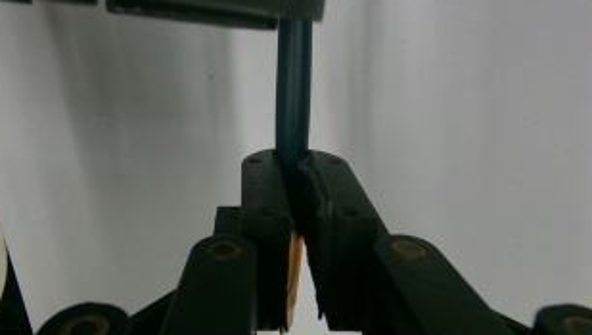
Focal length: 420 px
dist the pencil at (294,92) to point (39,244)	168 mm.
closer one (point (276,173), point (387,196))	Point (276,173).
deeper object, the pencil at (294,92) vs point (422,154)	Point (422,154).
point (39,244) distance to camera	185 mm.
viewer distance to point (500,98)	161 mm.
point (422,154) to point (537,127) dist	42 mm.
